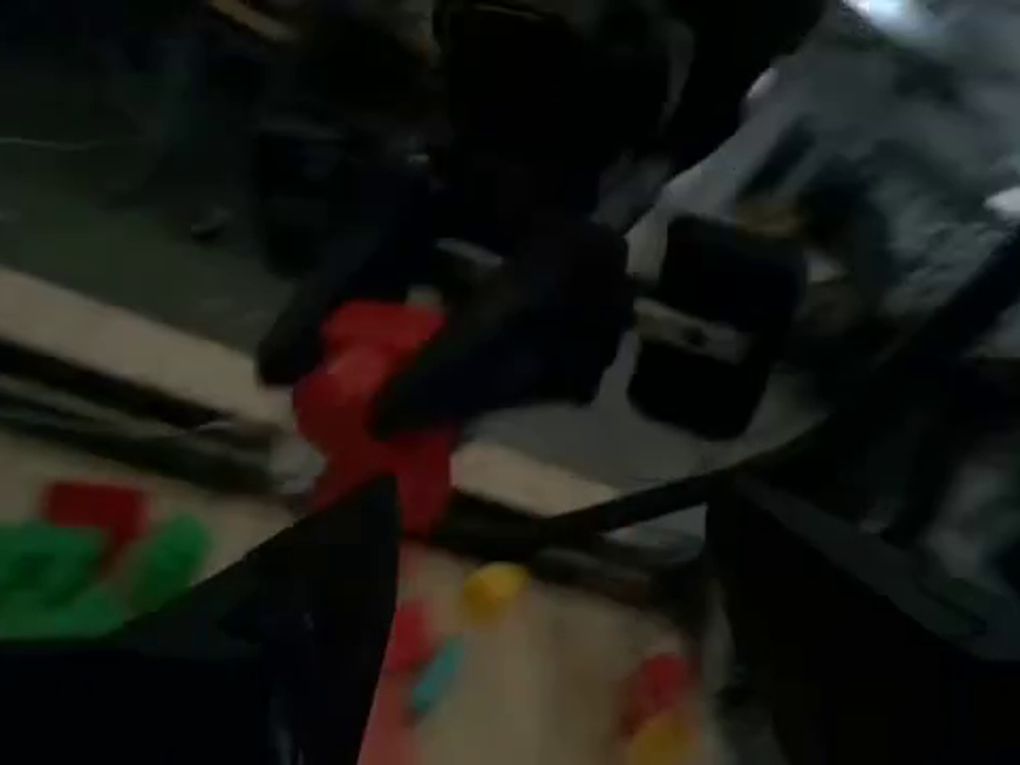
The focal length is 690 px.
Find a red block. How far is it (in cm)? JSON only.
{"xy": [94, 506], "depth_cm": 42.5}
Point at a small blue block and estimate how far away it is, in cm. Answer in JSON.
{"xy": [438, 676], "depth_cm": 49.4}
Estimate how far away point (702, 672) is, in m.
0.69
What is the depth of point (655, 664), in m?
0.61
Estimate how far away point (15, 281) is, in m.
0.59
